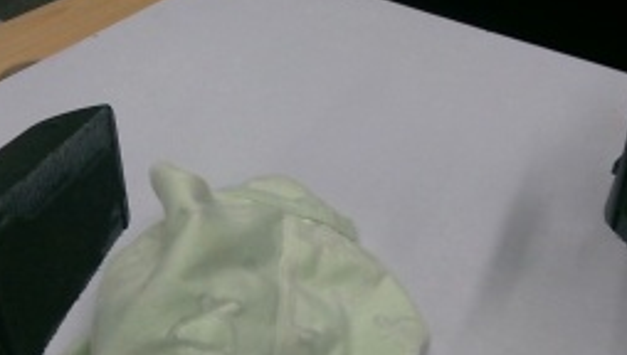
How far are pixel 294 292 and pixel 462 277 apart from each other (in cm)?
9.7

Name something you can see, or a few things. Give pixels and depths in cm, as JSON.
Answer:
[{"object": "cloth", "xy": [240, 334], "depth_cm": 18.2}]

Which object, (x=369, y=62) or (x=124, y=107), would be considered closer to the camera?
(x=124, y=107)

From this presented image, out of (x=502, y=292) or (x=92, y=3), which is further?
(x=92, y=3)

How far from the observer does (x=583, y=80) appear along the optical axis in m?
0.405

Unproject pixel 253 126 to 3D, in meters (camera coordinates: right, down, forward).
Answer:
(-0.038, -0.032, 0.341)

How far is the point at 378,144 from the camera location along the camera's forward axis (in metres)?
0.337

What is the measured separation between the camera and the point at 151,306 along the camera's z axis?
174 millimetres

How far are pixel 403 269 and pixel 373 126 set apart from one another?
113 mm

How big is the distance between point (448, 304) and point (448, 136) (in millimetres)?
128

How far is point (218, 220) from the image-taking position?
200 millimetres

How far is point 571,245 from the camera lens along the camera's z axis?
0.286 meters

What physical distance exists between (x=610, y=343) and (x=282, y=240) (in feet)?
0.521

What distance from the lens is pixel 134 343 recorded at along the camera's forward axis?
0.171 metres

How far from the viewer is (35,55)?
0.414 m

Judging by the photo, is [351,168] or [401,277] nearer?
[401,277]

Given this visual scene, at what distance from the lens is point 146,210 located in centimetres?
28.5

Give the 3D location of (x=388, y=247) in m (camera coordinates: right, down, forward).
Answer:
(0.039, 0.036, 0.278)
